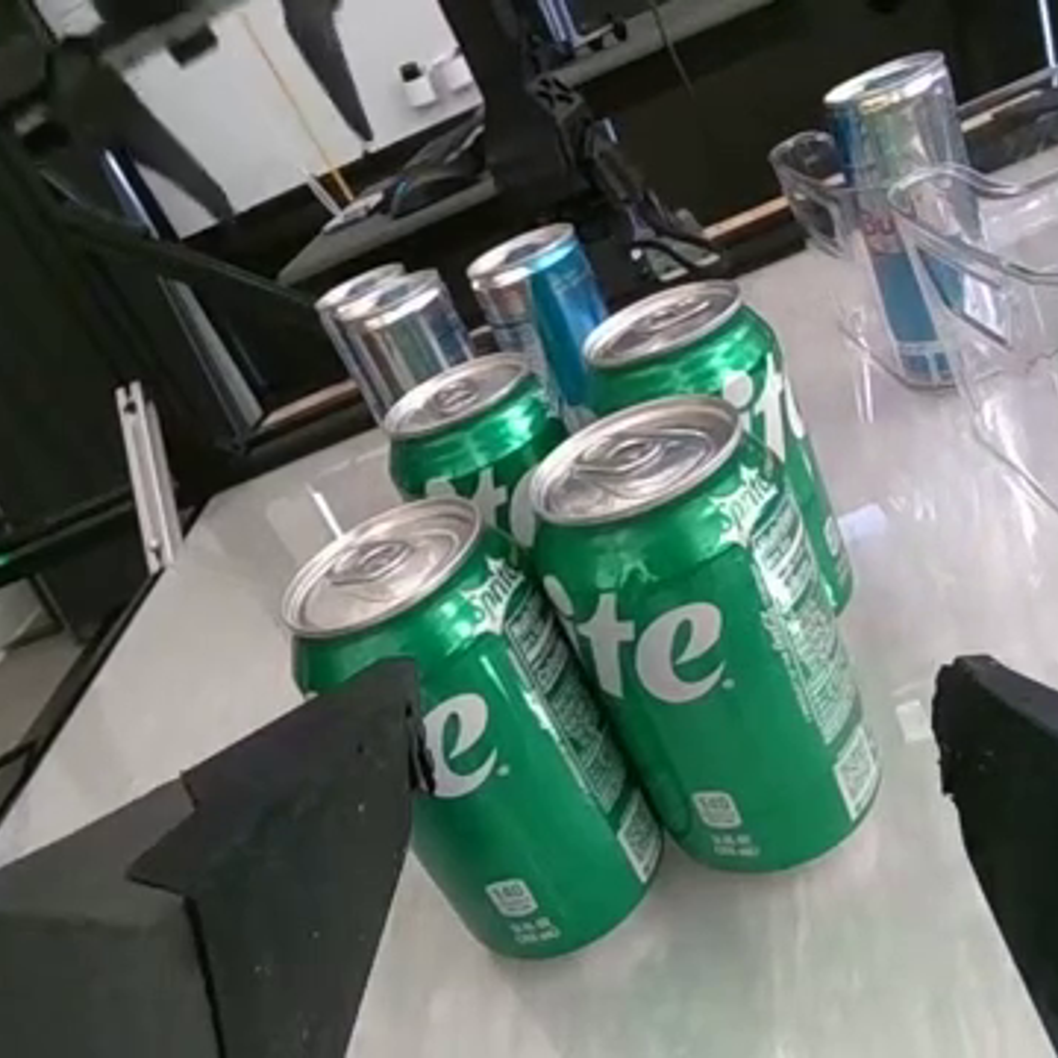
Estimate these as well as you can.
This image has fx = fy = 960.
1. Tell me the width of one of the green cans in the real world.
0.060 m
2. From end to end, how long is one of the green cans?
0.128 m
